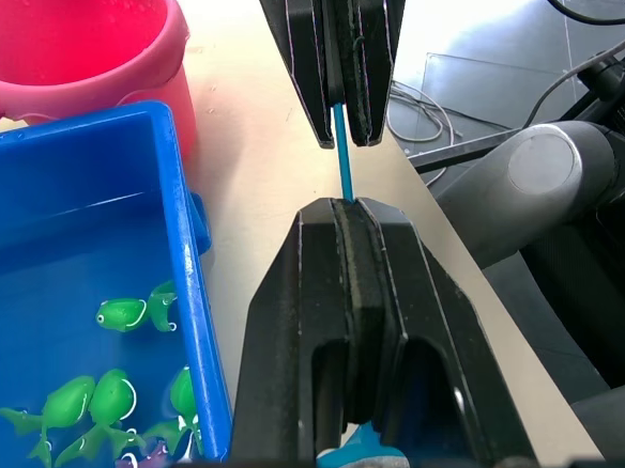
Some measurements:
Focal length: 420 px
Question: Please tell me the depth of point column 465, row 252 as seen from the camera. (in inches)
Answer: Roughly 10.7 in

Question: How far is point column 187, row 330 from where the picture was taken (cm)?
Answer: Roughly 17.0 cm

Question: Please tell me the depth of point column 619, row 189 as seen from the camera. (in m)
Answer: Roughly 0.380 m

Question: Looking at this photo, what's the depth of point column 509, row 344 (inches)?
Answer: Roughly 9.3 in

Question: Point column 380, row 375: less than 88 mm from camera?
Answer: Yes

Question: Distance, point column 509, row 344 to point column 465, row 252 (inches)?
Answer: Roughly 2.5 in

